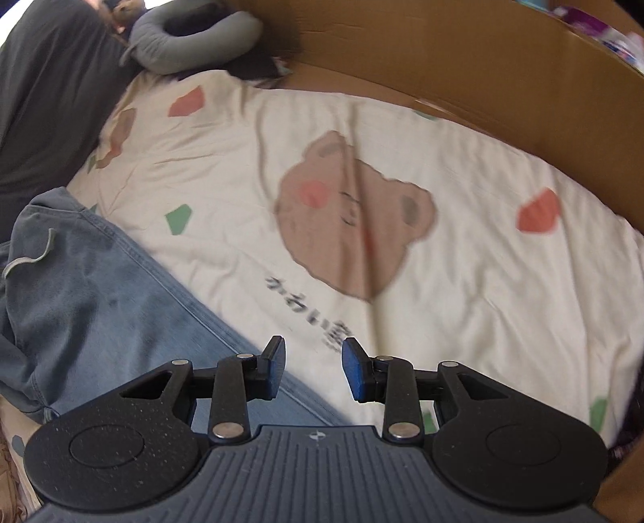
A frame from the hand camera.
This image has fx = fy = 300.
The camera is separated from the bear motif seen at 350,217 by 30.7 centimeters.
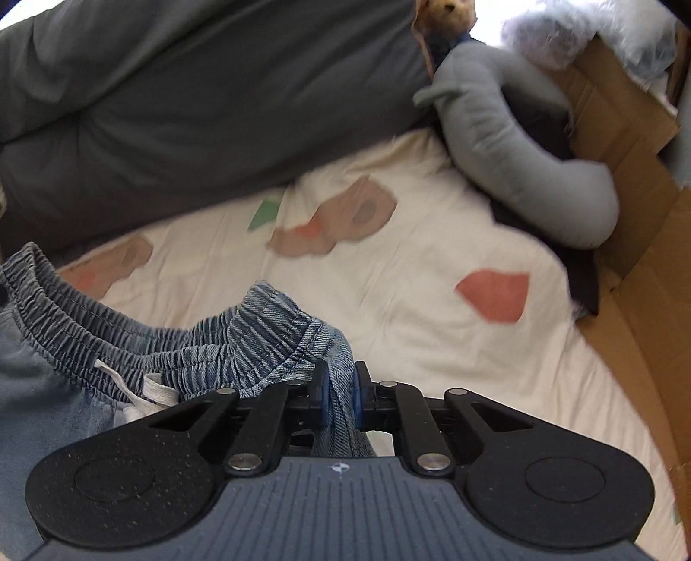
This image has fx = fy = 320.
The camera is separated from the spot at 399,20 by 26.0 centimeters.
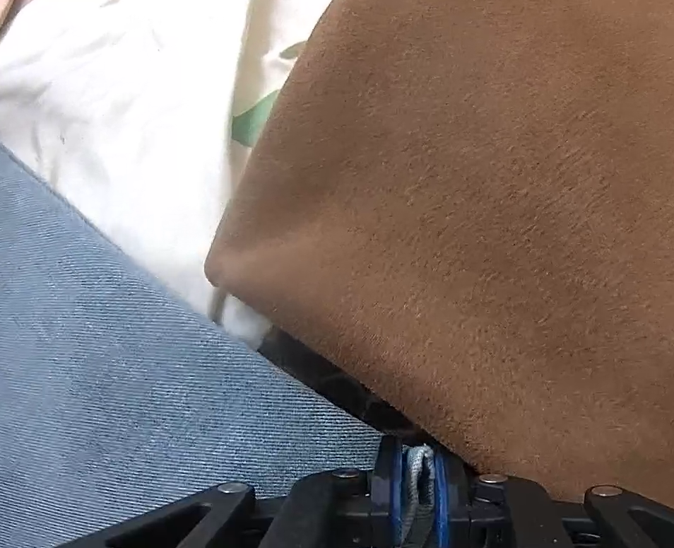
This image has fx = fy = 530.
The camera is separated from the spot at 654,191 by 12.5 centimeters.
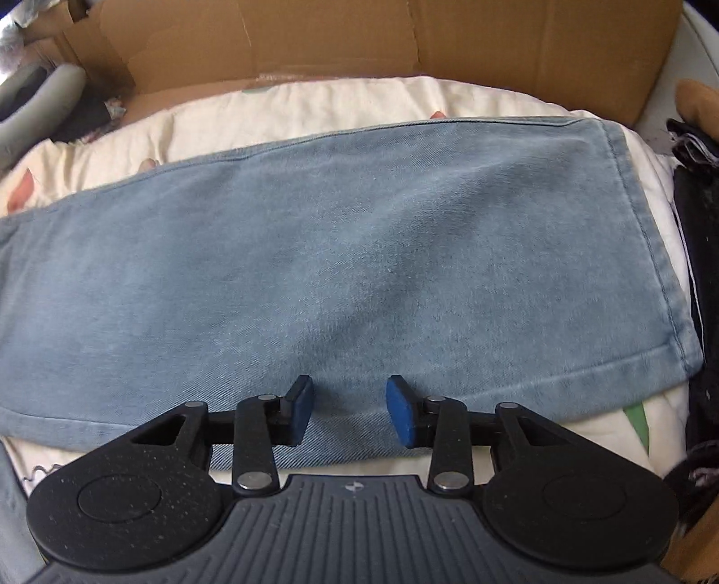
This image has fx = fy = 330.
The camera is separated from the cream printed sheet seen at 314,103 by 22.8 centimeters.
